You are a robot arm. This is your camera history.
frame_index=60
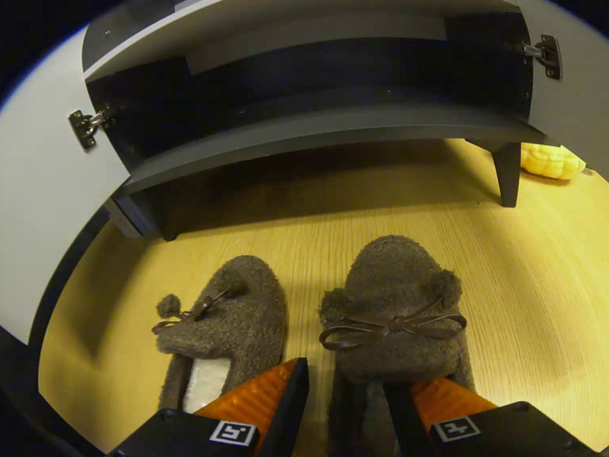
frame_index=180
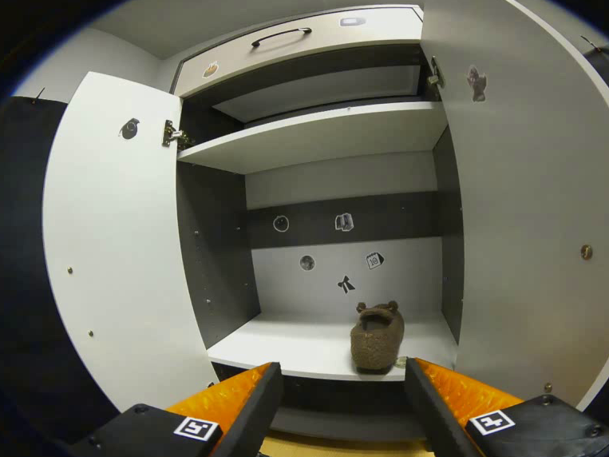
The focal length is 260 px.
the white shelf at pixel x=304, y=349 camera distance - 45.5 cm
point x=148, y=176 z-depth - 37.0 cm
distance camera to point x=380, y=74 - 43.1 cm
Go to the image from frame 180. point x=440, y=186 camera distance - 51.9 cm
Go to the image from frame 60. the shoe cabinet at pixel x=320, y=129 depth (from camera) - 20.8 cm
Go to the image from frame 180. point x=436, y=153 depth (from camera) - 50.1 cm
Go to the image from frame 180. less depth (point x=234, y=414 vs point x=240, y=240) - Point x=234, y=414
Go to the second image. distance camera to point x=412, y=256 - 57.9 cm
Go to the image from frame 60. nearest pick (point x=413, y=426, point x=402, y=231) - Point x=413, y=426
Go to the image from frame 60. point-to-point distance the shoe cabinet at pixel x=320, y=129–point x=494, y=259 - 21.8 cm
